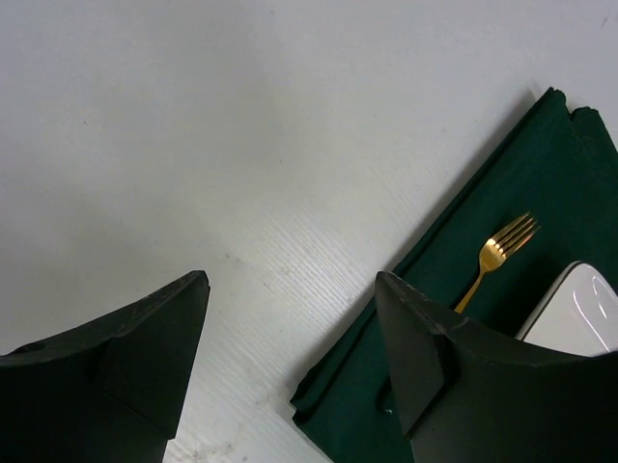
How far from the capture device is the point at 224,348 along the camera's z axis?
23.1 centimetres

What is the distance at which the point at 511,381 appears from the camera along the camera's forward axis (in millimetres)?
53

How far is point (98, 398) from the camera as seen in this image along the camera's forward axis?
0.071 m

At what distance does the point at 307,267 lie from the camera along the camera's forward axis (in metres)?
0.251

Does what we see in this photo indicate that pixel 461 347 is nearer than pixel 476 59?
Yes

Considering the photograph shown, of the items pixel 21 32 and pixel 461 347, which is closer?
pixel 461 347

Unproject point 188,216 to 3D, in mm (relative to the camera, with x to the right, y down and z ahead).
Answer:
(-73, -12, 225)

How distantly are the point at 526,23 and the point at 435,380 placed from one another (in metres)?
0.365

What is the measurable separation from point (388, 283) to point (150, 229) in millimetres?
149

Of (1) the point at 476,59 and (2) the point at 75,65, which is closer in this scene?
(2) the point at 75,65

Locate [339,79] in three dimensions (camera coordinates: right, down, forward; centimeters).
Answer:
(1.9, -11.0, 26.2)

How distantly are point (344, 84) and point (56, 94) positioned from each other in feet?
0.574

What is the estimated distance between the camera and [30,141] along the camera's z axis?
7.82 inches

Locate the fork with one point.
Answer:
(497, 253)

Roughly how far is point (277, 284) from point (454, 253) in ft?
0.452

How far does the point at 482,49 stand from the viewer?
30.9 cm

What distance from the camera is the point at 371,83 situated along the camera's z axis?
27.1cm

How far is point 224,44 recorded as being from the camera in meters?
0.235
